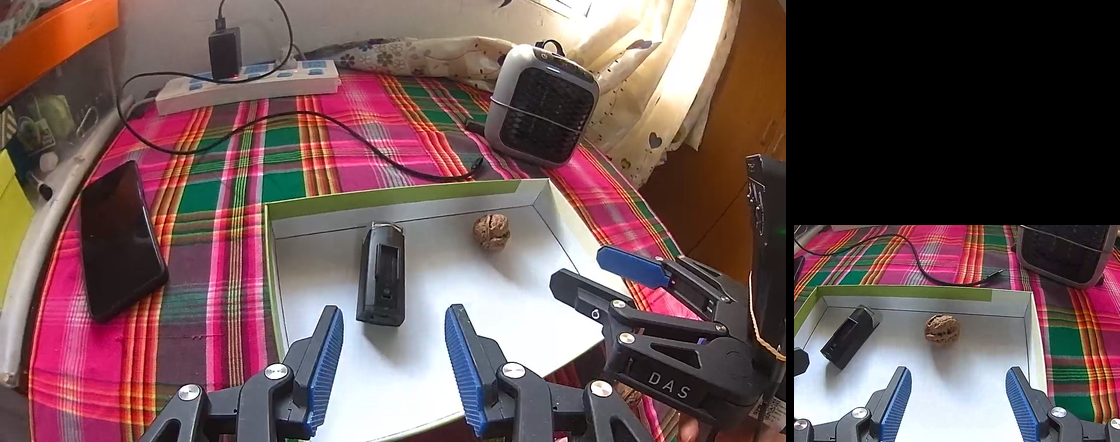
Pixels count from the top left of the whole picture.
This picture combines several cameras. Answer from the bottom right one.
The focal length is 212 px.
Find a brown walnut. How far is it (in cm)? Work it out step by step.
Pixel: (942, 327)
Edge pixels: (925, 327), (959, 331)
Span in the image = sqrt((959 - 925)^2 + (331 - 327)^2) = 34 px
Physical span ≈ 2.9 cm
Distance from the camera = focal length * physical span / span in the image = 212 * 2.9 / 34 = 18.1 cm
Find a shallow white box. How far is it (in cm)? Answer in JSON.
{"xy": [848, 393], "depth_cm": 15.9}
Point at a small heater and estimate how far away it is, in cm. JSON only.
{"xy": [1068, 229], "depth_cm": 18.8}
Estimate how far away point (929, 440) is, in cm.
13.5
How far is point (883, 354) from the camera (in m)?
0.186
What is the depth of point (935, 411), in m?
0.151
